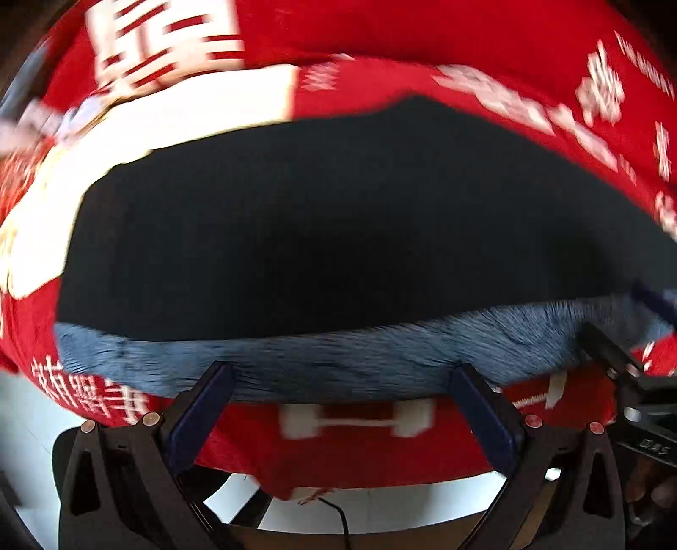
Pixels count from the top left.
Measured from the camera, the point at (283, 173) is 14.1cm away.
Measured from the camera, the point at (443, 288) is 11.7cm away.
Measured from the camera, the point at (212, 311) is 11.7cm away.
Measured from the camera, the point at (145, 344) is 11.2cm away.
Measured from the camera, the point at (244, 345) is 11.2cm away.
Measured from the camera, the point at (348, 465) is 12.4cm away.
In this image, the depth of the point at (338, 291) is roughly 11.8cm.
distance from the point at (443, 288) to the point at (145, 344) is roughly 15.9cm
